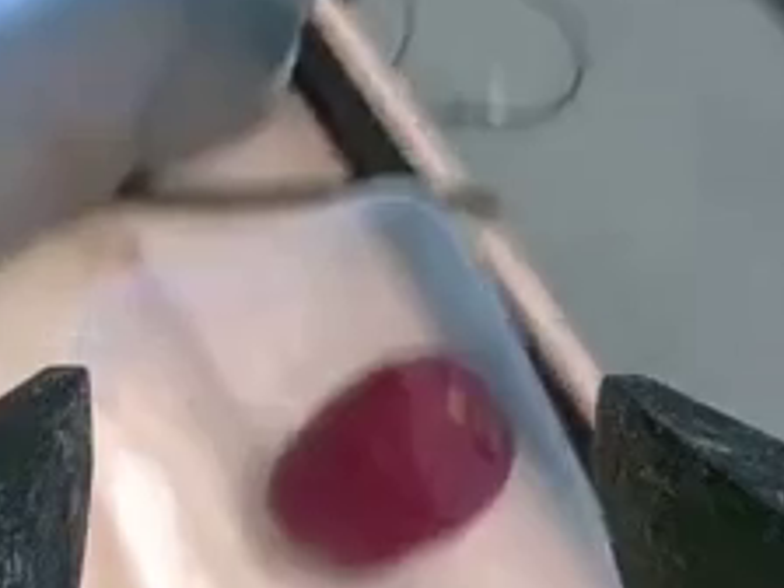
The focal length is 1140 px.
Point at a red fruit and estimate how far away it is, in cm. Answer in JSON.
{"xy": [390, 470], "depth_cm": 36.3}
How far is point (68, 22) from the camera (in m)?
0.314
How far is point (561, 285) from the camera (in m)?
1.456
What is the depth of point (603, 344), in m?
1.440
